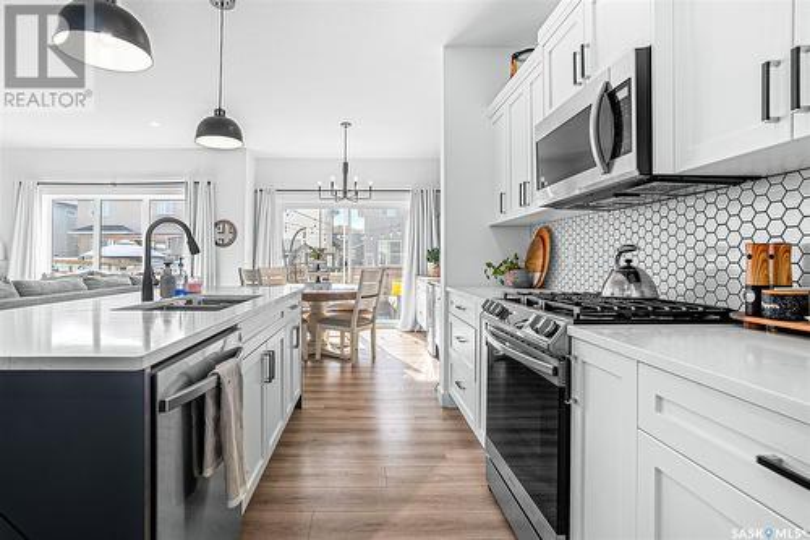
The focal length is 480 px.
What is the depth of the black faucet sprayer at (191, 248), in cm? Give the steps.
Edge pixels: (197, 243), (141, 299)
Real size ~ 36.1 cm
Apparent size = sqrt((197 - 141)**2 + (299 - 243)**2) = 79 px
Distance = focal length * real size / apparent size = 480 * 36.1 / 79 = 219.3 cm
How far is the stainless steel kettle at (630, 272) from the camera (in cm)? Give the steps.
Edge pixels: (600, 291), (658, 291)
Real size ~ 23.9 cm
Apparent size = 658 - 600 = 58 px
Distance = focal length * real size / apparent size = 480 * 23.9 / 58 = 197.8 cm
